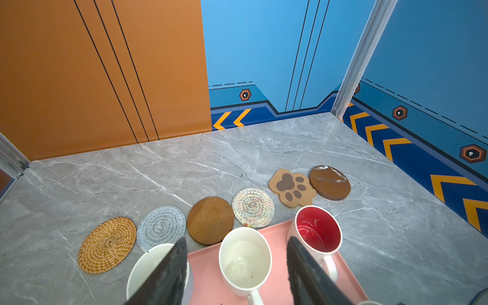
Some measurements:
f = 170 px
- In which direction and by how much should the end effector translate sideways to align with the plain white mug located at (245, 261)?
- Right: 18 mm
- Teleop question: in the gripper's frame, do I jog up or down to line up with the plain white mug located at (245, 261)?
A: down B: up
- A
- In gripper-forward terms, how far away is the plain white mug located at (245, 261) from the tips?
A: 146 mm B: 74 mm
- A
